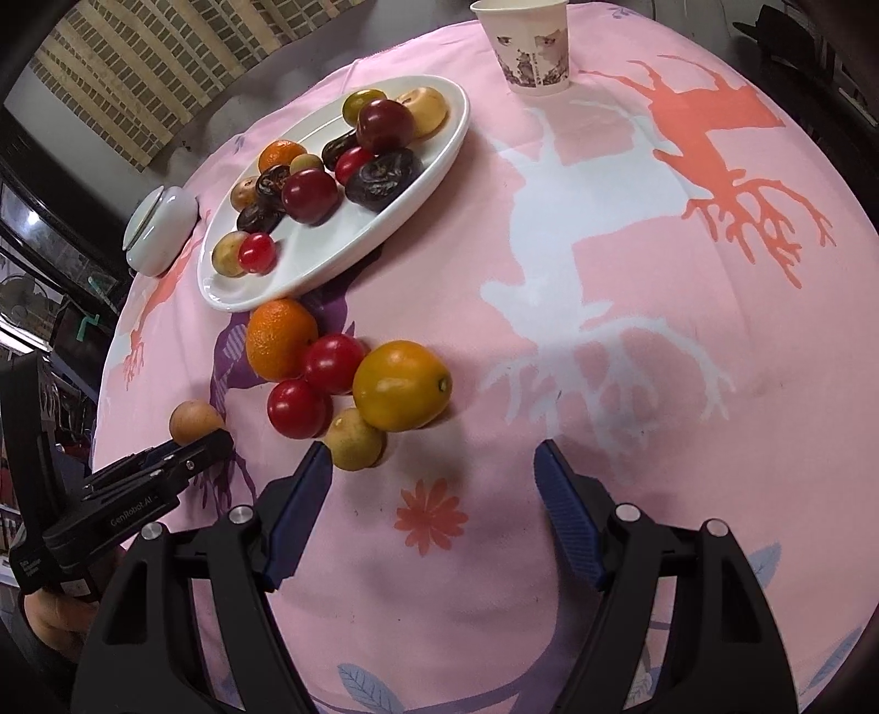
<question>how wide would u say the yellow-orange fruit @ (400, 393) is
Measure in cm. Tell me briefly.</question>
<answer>From the image, the width of the yellow-orange fruit @ (400, 393) is estimated at 4.0 cm.</answer>
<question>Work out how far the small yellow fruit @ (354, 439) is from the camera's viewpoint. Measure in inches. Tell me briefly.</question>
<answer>The z-distance from the camera to the small yellow fruit @ (354, 439) is 5.4 in.</answer>
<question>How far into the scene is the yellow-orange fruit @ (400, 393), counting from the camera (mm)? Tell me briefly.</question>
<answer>In this image, the depth of the yellow-orange fruit @ (400, 393) is roughly 124 mm.</answer>
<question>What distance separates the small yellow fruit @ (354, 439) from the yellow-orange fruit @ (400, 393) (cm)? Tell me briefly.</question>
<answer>distance from the small yellow fruit @ (354, 439) to the yellow-orange fruit @ (400, 393) is roughly 3.2 cm</answer>
